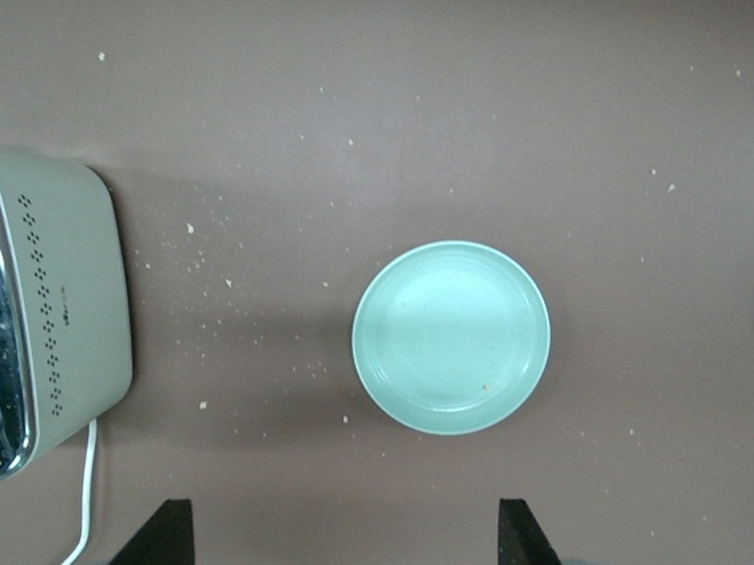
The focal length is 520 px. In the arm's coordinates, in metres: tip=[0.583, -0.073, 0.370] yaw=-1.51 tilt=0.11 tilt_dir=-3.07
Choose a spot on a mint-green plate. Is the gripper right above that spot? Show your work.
Mint-green plate: pixel (451, 331)
Where the gripper would land: (368, 304)
Error right in the image ≈ 0.084 m
Error up in the image ≈ -0.032 m
Image right, in the arm's axes = (cos(yaw), sin(yaw)) = (cos(-1.51), sin(-1.51)) = (0.061, -0.998)
Image up, in the arm's axes = (-sin(yaw), cos(yaw)) = (0.998, 0.061)
Move = error right * image right + error up * image up = 0.084 * (0.061, -0.998) + (-0.032) * (0.998, 0.061) = (-0.027, -0.086) m
Goal = tip + move = (0.583, -0.073) + (-0.027, -0.086) = (0.556, -0.159) m
Length of the move = sqrt((-0.027)^2 + (-0.086)^2) = 0.090 m
Lined up (within 0.02 m)? 0.090 >= 0.02, so no
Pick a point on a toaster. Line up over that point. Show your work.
Toaster: pixel (38, 307)
Where the gripper would land: (368, 304)
Error right in the image ≈ -0.236 m
Error up in the image ≈ 0.029 m
Image right, in the arm's axes = (cos(yaw), sin(yaw)) = (cos(-1.51), sin(-1.51)) = (0.061, -0.998)
Image up, in the arm's axes = (-sin(yaw), cos(yaw)) = (0.998, 0.061)
Move = error right * image right + error up * image up = -0.236 * (0.061, -0.998) + 0.029 * (0.998, 0.061) = (0.015, 0.237) m
Goal = tip + move = (0.583, -0.073) + (0.015, 0.237) = (0.598, 0.164) m
Length of the move = sqrt(0.015^2 + 0.237^2) = 0.237 m
Lined up before moving (within 0.02 m)? 0.237 >= 0.02, so no
